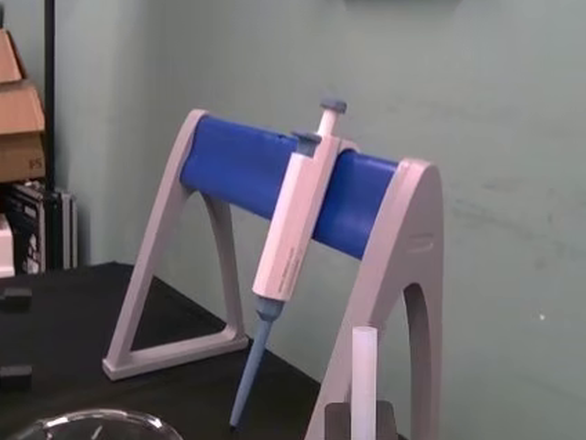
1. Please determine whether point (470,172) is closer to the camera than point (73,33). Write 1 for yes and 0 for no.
1
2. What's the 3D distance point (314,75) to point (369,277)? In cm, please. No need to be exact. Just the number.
66
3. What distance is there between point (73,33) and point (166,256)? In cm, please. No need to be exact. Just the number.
79
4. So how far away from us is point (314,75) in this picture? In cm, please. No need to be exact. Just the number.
94
